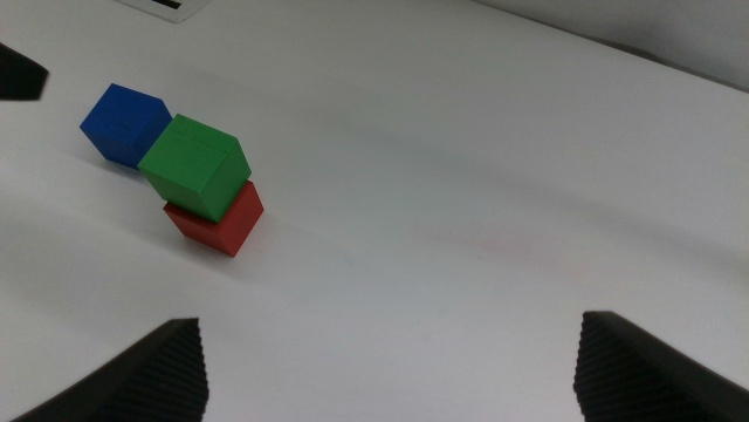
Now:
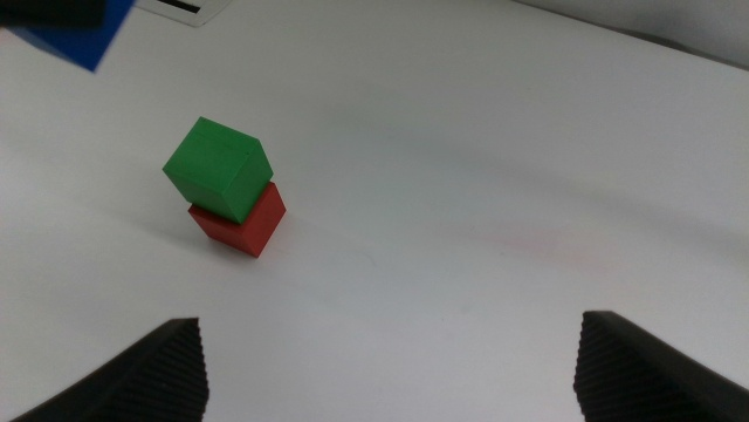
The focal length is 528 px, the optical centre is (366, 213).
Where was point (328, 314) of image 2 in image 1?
[304, 316]
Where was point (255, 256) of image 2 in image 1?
[231, 255]
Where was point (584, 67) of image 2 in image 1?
[562, 75]
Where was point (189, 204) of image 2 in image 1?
[164, 202]
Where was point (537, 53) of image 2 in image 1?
[517, 60]
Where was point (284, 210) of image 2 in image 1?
[262, 210]
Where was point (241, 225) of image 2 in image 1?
[218, 224]
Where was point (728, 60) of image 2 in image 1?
[701, 72]
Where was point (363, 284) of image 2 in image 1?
[340, 285]
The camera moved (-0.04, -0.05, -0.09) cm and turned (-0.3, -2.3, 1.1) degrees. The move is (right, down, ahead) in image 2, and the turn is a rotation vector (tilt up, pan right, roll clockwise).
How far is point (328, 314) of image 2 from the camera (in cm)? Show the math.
Match in image 1: (304, 316)
Lens distortion: small
Without the rotation = (304, 316) rotated by (0.3, 2.3, -1.1) degrees = (327, 314)
Parallax in x = 327 - 328 = -1 px, too small to triangulate
Depth by eye: about 42.0 cm
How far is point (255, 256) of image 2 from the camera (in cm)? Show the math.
Match in image 1: (231, 255)
Lens distortion: small
Without the rotation = (231, 255) rotated by (0.3, 2.3, -1.1) degrees = (254, 254)
Parallax in y = 254 - 256 = -2 px, too small to triangulate
Depth by eye: about 44.0 cm
